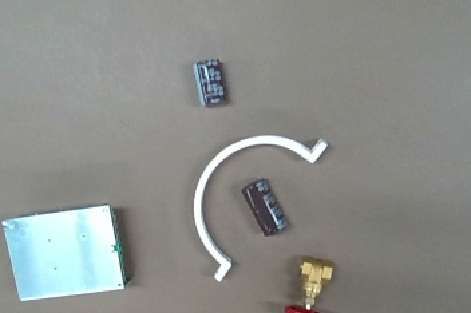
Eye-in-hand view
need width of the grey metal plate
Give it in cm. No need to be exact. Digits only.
13

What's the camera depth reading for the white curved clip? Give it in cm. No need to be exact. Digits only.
57

